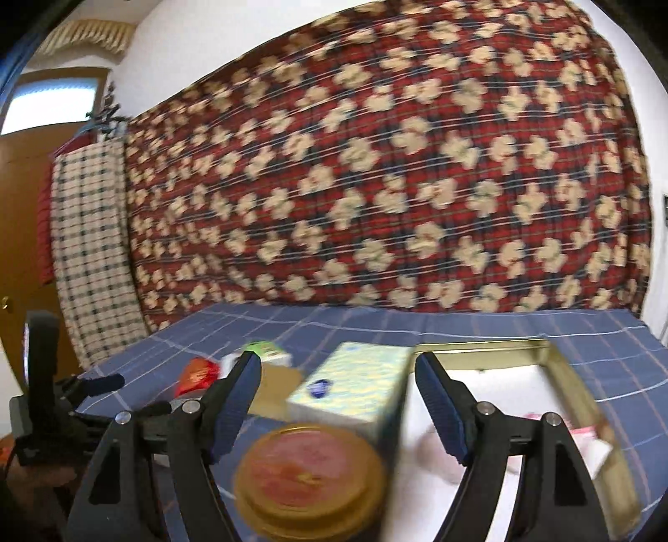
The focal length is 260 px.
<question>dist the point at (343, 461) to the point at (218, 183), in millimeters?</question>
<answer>669</answer>
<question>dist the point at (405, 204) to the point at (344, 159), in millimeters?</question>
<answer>149</answer>
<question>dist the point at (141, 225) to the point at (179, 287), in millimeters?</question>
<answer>331</answer>
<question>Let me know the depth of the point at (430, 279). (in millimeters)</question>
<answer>506</answer>
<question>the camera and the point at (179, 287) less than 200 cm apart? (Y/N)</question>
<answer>Y.</answer>
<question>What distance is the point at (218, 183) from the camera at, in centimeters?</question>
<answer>58.7</answer>
